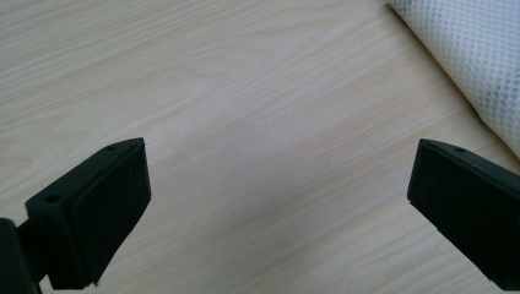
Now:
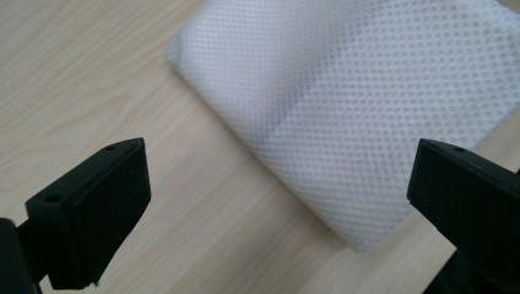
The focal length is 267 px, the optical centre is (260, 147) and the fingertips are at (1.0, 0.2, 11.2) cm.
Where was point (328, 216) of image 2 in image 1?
out of view
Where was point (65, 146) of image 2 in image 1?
[267, 51]
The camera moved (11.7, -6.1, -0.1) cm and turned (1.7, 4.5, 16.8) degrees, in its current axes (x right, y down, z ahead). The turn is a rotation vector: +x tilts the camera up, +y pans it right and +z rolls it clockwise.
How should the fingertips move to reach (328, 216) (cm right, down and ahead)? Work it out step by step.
Same point in image 1: out of view, so can't triangulate
Estimated depth ~ 16.6 cm
Right of the camera = (x - centre x) * depth / focal length = (328 - 260) * 16.6 / 267 = 4.2 cm
Down from the camera = (y - centre y) * depth / focal length = (216 - 147) * 16.6 / 267 = 4.3 cm
Offset = (right, down, depth) - fingertips = (4.2, 4.3, 16.6) - (1.0, 0.2, 11.2) = (3.2, 4.1, 5.4) cm
Between the fingers? no
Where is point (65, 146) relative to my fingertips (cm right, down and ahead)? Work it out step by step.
Same point in image 1: (267, 51)
Lens distortion: small
Without the rotation = (267, 51) rotated by (-1.7, -4.5, -16.8) degrees = (220, 64)
Shift in x = 220 - 65 = 155 px
Pixels from centre = 220 - 260 = -40 px
Depth = (focal length * move right - pixels from centre * move ahead) / shift = (267 * 11.7 - (-40) * (-0.1)) / 155 = (3123.9 - 4) / 155 = 3119.9 / 155 = 20.1 cm
Right of the camera = (x - centre x) * depth / focal length = (65 - 260) * 20.1 / 267 = -14.7 cm
Down from the camera = (y - centre y) * depth / focal length = (146 - 147) * 20.1 / 267 = -0.1 cm
Offset = (right, down, depth) - fingertips = (-14.7, -0.1, 20.1) - (1.0, 0.2, 11.2) = (-15.7, -0.3, 8.9) cm
Between the fingers? no
